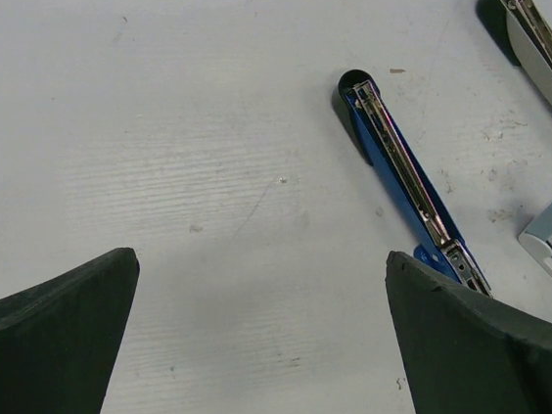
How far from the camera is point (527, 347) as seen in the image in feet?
0.222

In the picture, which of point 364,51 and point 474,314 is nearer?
point 474,314

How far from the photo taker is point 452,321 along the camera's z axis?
0.094 meters

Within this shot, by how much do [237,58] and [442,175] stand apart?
0.592ft

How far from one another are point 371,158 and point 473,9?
0.156m

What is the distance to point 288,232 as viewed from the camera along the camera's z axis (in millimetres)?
309

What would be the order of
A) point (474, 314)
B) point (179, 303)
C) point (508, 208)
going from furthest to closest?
point (508, 208) → point (179, 303) → point (474, 314)

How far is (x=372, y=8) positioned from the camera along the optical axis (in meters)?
0.327

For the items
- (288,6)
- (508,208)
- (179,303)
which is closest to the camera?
(179,303)

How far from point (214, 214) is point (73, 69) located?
0.454 feet

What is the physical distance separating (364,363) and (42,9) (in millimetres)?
339

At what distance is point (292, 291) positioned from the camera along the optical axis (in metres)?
0.308

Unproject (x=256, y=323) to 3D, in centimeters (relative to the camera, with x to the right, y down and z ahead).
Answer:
(-1.4, 8.3, 30.3)

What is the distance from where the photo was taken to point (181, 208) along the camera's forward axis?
297mm

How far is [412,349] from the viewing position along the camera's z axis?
12.1 centimetres

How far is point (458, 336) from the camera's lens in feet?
0.299

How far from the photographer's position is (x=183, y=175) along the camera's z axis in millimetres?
299

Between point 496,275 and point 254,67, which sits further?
point 496,275

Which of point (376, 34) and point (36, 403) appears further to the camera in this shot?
point (376, 34)

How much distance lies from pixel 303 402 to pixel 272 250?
0.373 feet

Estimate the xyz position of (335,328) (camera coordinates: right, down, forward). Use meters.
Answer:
(0.044, 0.090, 0.312)

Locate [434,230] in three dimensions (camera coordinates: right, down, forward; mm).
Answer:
(113, 17, 301)

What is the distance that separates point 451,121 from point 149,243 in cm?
24.8
